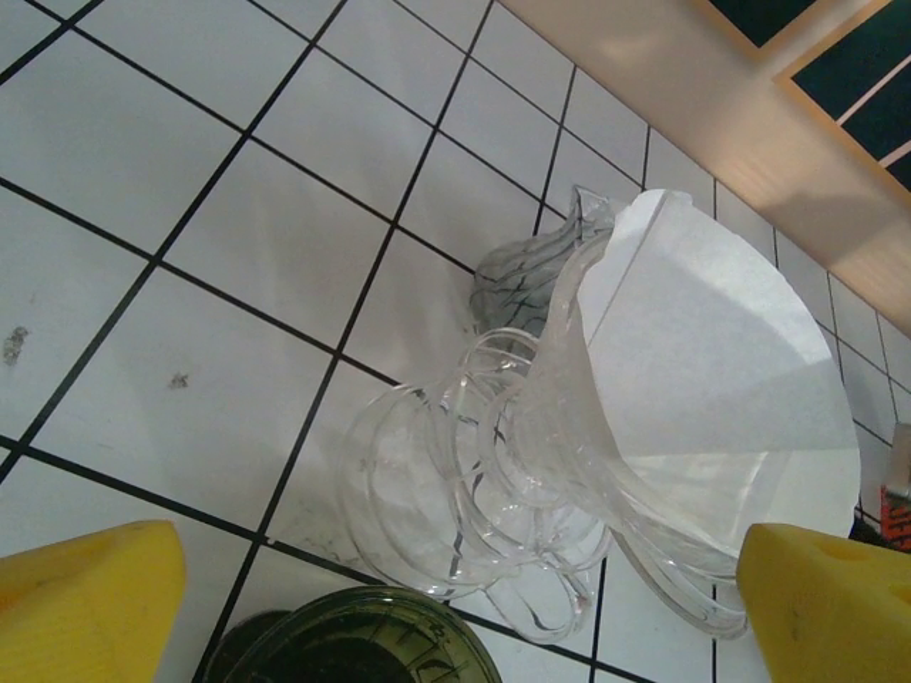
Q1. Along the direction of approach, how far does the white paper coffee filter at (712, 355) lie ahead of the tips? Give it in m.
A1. 0.094 metres

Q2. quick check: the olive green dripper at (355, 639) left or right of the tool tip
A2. left

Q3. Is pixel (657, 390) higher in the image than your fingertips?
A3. yes

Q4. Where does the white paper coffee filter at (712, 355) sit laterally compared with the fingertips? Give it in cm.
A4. 8.3 centimetres to the right

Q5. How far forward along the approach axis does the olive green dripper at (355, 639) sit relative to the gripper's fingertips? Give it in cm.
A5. 6.4 centimetres

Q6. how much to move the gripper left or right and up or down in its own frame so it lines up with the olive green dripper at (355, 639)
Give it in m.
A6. 0.037 metres to the left, then 0.111 metres down

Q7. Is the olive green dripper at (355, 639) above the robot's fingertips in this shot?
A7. no

